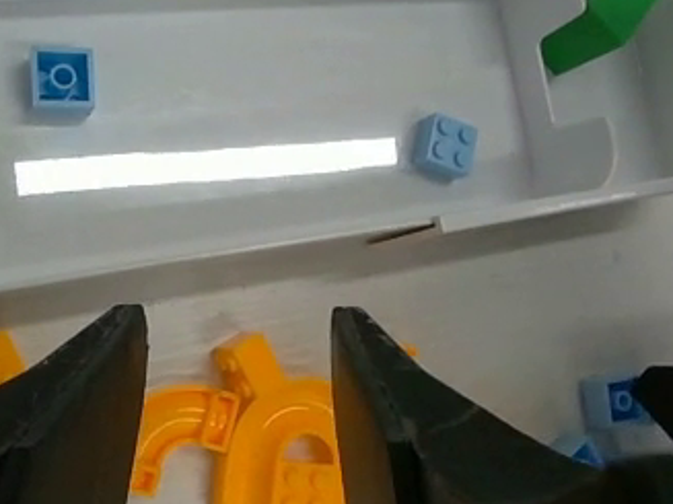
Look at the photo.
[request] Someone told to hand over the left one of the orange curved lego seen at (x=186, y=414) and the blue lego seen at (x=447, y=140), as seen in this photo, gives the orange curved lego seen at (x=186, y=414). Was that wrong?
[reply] No.
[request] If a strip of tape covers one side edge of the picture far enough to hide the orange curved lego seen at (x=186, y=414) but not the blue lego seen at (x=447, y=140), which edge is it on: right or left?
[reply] Left.
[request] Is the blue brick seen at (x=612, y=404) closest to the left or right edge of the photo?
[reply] Right.
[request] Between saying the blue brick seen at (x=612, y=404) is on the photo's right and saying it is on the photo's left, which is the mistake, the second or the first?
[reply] The second.
